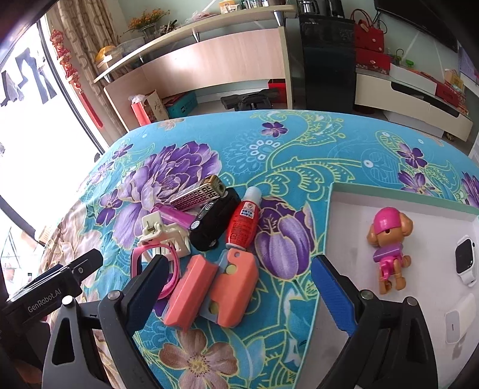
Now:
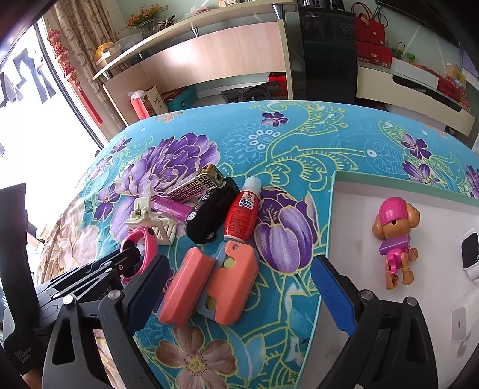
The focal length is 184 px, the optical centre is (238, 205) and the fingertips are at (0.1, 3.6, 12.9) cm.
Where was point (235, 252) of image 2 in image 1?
[237, 259]
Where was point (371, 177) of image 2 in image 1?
[367, 187]
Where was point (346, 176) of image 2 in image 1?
[343, 187]
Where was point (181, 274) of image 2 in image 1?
[186, 280]
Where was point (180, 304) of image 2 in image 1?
[184, 309]
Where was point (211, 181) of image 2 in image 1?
[214, 191]
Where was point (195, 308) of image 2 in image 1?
[199, 312]
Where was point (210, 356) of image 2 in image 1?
[213, 357]
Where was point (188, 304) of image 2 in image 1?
[192, 308]
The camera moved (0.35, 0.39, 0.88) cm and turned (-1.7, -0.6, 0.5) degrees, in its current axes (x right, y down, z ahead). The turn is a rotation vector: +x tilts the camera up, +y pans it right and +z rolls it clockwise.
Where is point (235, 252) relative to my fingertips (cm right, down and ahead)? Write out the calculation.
Match in image 1: (237, 259)
Lens distortion: small
With the camera's turn undone = (237, 259) rotated by (1.7, 0.6, -0.5) degrees = (239, 253)
Parallax in x = 239 - 235 = 4 px, too small to triangulate
Estimated depth ≈ 15.0 cm
Right of the camera = (x - centre x) × depth / focal length = (235 - 238) × 15.0 / 184 = -0.2 cm
Down from the camera = (y - centre y) × depth / focal length = (252 - 205) × 15.0 / 184 = 3.8 cm
Offset = (right, down, depth) - fingertips = (-0.2, 3.8, 15.0) - (0.1, 3.6, 12.9) = (-0.3, 0.2, 2.1) cm
Is that point where the fingertips would close? no
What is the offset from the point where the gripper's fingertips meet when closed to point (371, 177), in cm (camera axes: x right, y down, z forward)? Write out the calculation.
Match in image 1: (367, 187)
Lens distortion: too large to triangulate
Estimated depth ≈ 14.6 cm
Right of the camera ≈ 13.2 cm
Down from the camera ≈ -2.8 cm
Offset = (right, down, depth) - fingertips = (13.2, -2.8, 14.6) - (0.1, 3.6, 12.9) = (13.1, -6.4, 1.7) cm
Is that point where the fingertips would close? no
